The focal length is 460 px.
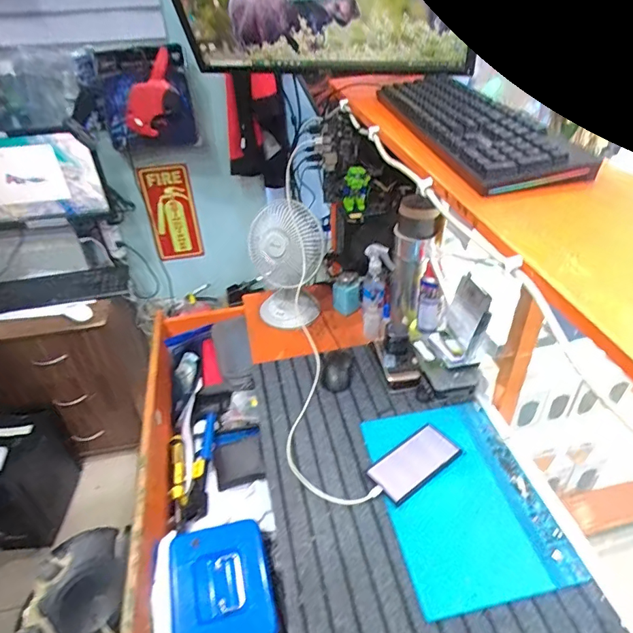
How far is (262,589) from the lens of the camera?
0.764 meters

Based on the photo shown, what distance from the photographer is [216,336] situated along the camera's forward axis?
1277mm

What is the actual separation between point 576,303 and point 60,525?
175.9 centimetres

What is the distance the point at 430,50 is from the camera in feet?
2.723

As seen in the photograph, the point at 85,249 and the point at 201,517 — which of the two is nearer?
the point at 201,517

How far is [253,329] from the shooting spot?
47.19 inches

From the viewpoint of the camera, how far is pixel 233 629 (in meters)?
0.711

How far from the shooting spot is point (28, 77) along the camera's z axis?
1.188 meters

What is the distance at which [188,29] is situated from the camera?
0.919 meters

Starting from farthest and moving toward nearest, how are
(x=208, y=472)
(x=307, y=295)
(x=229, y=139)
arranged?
1. (x=229, y=139)
2. (x=307, y=295)
3. (x=208, y=472)

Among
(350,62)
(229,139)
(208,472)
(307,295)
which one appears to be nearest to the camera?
(350,62)

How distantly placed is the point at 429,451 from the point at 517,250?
1.714 ft

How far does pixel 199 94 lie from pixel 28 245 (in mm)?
765

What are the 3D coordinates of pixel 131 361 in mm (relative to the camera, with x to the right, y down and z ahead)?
(-688, 168, 1716)

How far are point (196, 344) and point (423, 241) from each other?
0.676 m

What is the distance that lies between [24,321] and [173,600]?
110.9 centimetres

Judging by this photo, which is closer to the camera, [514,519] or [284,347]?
[514,519]

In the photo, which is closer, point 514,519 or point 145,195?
point 514,519

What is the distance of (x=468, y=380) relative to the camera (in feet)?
3.067

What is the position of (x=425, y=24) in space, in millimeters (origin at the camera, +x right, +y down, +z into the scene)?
(188, -502, 794)

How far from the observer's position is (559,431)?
1219 millimetres

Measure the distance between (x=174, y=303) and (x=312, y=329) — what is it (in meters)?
0.911

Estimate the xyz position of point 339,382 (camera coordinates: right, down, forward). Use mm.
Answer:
(51, 141, 995)
